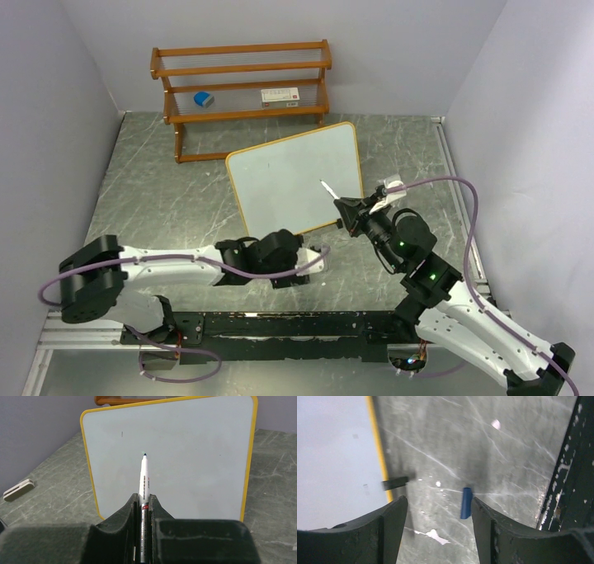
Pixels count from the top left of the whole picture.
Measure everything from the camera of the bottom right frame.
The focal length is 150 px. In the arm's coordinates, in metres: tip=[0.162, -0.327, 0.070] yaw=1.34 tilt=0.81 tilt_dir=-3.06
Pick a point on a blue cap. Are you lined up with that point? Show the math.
Blue cap: pixel (466, 502)
Where the gripper would land if lowered vertically: (455, 488)
Offset right in the picture: about 0.017 m
Offset up in the picture: about -0.019 m
Picture right, in the arm's axes = (cos(yaw), sin(yaw)) = (cos(1.34), sin(1.34)) = (0.229, 0.973)
Picture up, in the arm's axes = (-sin(yaw), cos(yaw)) = (-0.973, 0.229)
Move = offset right * picture right + offset up * picture up = 0.017 * (0.229, 0.973) + (-0.019) * (-0.973, 0.229) = (0.022, 0.012) m
Goal = tip + move = (0.162, -0.327) + (0.022, 0.012) = (0.184, -0.315) m
Length of the move = sqrt(0.022^2 + 0.012^2) = 0.025 m
Lined up (within 0.02 m)? 0.025 >= 0.02, so no
